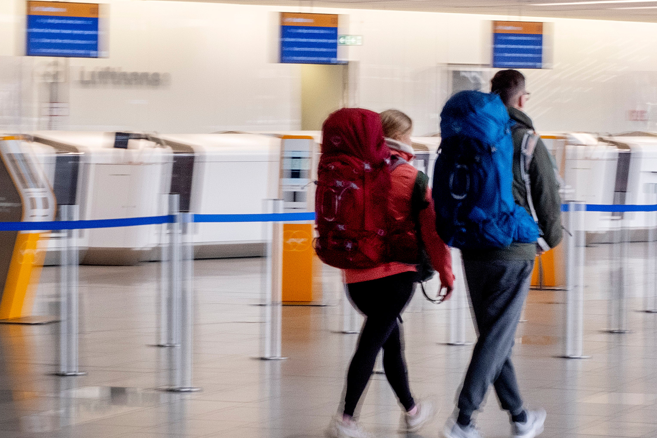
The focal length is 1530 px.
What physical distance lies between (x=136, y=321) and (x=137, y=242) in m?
4.76

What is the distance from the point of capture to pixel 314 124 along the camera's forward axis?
19996 millimetres

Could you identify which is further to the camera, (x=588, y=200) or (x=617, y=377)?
(x=588, y=200)

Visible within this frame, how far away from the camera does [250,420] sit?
792cm

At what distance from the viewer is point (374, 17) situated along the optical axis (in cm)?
2018

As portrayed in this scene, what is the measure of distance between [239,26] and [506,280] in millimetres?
13061

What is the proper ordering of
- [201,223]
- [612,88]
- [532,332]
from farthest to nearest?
[612,88] → [201,223] → [532,332]

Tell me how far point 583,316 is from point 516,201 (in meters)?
5.81

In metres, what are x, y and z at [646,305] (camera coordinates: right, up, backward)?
(2.75, -0.75, -13.09)

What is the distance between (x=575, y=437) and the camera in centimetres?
738

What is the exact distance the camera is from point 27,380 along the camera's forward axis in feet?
30.5

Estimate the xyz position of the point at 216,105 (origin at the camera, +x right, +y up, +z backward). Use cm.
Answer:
(-140, 142, -1934)

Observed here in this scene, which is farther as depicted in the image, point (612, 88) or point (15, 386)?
point (612, 88)

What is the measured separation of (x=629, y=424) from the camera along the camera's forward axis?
7.70 metres

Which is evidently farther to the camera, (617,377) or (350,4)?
(350,4)

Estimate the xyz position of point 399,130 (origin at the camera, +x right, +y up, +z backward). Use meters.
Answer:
(0.34, 0.43, -7.43)

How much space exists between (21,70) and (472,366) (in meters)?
11.9

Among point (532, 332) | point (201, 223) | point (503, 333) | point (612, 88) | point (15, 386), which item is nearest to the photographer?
point (503, 333)

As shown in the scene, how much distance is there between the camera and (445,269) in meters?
6.98

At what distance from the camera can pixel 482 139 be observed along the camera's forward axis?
6.78 m

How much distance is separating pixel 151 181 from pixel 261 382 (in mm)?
7914

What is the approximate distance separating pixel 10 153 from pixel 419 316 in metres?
3.47

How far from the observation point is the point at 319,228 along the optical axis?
7140mm
